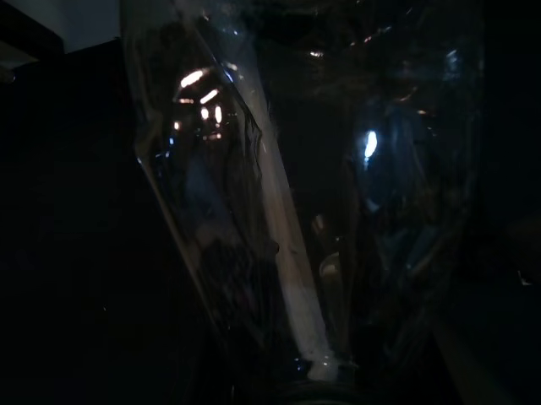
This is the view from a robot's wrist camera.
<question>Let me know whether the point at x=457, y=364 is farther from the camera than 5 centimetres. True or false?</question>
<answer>True.</answer>
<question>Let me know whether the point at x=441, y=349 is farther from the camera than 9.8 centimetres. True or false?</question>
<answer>False.</answer>
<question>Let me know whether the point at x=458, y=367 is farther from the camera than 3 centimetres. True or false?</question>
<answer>True.</answer>
